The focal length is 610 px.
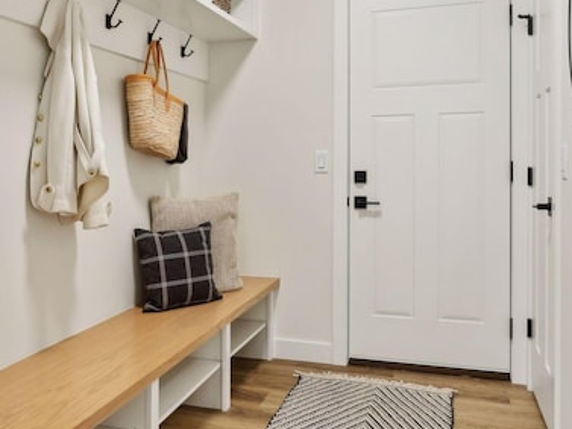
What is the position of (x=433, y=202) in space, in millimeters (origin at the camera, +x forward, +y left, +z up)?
(3200, -745, 66)

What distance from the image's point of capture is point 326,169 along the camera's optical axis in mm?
3298

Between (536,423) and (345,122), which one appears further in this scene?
(345,122)

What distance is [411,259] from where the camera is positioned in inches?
128

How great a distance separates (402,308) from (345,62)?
133cm

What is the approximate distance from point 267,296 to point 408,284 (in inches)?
29.2

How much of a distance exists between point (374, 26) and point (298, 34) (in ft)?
1.33

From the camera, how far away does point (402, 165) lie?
10.6 ft

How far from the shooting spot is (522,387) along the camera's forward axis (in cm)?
310

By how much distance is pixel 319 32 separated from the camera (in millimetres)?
3270

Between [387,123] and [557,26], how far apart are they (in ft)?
3.54

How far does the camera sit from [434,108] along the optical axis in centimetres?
317

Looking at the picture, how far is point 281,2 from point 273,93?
50cm

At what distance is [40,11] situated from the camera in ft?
6.41

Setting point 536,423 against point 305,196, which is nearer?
point 536,423

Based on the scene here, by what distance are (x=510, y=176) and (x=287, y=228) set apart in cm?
115

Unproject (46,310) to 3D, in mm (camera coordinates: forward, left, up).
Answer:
(2091, 839, -335)

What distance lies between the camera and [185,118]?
3016mm

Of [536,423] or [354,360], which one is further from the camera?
[354,360]

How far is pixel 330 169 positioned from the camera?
10.8 feet

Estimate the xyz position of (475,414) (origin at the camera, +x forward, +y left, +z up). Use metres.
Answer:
(2.74, -0.80, -0.85)
